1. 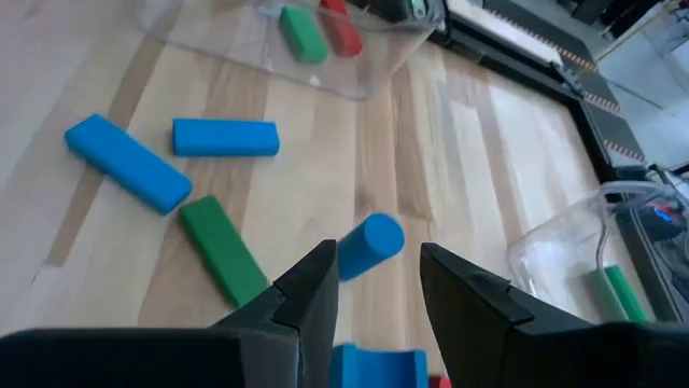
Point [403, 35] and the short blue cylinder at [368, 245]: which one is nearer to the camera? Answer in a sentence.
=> It looks like the short blue cylinder at [368, 245] is nearer.
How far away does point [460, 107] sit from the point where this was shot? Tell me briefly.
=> Approximately 44.4 centimetres.
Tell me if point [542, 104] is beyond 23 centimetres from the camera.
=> Yes
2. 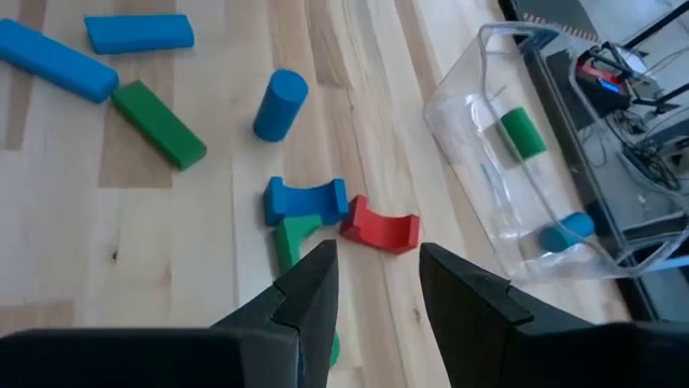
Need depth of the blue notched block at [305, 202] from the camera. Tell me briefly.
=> Looks like 28.6 centimetres.
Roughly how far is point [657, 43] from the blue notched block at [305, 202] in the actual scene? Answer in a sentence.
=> They're about 391.8 centimetres apart.
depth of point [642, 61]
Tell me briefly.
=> 290.2 centimetres from the camera.
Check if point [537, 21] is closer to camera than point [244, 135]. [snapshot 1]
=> No
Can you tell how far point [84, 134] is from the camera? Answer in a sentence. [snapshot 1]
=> I'd say 21.1 centimetres.
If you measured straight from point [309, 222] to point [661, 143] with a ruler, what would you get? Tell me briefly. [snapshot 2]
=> Roughly 334.1 centimetres in a straight line.
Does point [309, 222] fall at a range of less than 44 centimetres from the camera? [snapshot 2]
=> Yes
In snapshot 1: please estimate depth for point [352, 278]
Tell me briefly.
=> Around 26.3 centimetres.
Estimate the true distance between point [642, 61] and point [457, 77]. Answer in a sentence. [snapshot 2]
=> I'd say 358.1 centimetres.
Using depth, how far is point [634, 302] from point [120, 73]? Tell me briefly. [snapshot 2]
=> Estimated: 59.0 centimetres.
